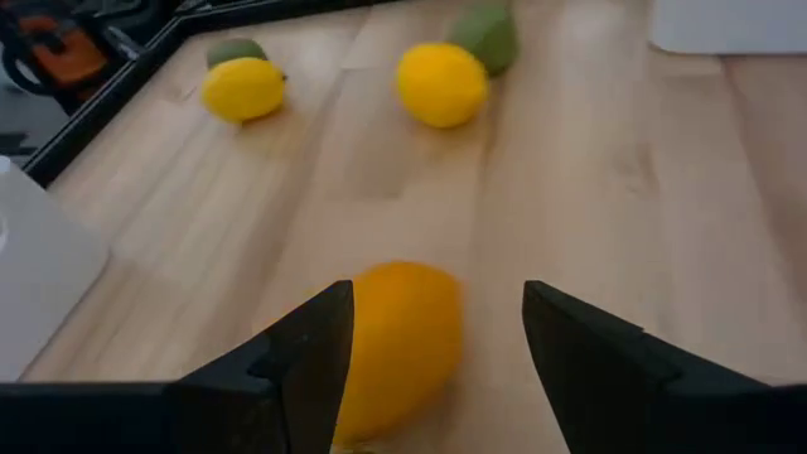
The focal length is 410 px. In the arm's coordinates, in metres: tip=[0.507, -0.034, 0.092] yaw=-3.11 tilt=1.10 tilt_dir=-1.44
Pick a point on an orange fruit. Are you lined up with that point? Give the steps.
Orange fruit: pixel (395, 339)
Spot straight below the gripper: (473, 408)
Offset right in the picture ~ -0.023 m
Offset up in the picture ~ 0.010 m
Picture right, in the arm's axes = (cos(yaw), sin(yaw)) = (cos(-3.11), sin(-3.11)) = (-1.000, -0.032)
Picture up, in the arm's axes = (-sin(yaw), cos(yaw)) = (0.032, -1.000)
Move = offset right * picture right + offset up * picture up = -0.023 * (-1.000, -0.032) + 0.010 * (0.032, -1.000) = (0.023, -0.009) m
New position = tip + move = (0.507, -0.034) + (0.023, -0.009) = (0.530, -0.043) m
Distance to move = sqrt(0.023**2 + (-0.009)**2) = 0.025 m
Lined up (within 0.02 m)? 0.025 >= 0.02, so no
